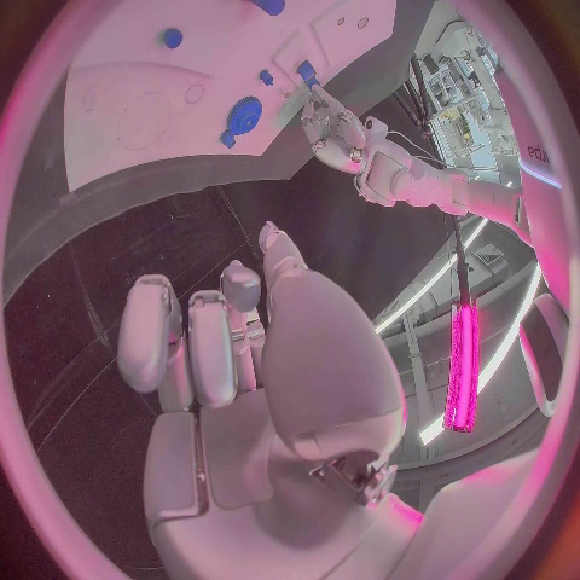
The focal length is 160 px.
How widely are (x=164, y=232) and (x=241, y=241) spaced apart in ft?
1.670

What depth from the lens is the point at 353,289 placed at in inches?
48.72

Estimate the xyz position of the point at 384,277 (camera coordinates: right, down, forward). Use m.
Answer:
(0.820, -0.083, 1.181)

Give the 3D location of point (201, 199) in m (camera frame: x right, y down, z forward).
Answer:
(-0.511, -0.445, 0.872)

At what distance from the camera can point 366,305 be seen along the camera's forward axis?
128.9 cm

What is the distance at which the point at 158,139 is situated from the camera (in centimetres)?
14.3

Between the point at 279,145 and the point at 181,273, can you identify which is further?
the point at 181,273

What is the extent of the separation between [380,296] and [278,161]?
119.0 cm

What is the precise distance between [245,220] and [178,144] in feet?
2.956

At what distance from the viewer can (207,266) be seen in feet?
3.007

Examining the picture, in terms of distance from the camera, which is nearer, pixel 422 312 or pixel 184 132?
pixel 184 132

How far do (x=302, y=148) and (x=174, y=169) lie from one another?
48.4cm

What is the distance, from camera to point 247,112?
7.81 inches

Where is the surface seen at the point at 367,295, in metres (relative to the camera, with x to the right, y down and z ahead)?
(0.697, 0.036, 1.254)

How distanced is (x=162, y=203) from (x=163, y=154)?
751 mm

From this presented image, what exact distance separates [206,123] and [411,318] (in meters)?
3.628

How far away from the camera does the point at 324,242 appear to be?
3.545 feet

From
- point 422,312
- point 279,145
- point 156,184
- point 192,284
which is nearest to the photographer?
point 156,184

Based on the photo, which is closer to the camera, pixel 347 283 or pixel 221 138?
pixel 221 138

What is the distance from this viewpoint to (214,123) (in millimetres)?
193

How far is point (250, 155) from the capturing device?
377 millimetres

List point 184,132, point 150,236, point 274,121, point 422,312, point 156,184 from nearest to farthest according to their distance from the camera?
1. point 184,132
2. point 156,184
3. point 274,121
4. point 150,236
5. point 422,312

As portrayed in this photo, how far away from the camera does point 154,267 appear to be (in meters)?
0.674
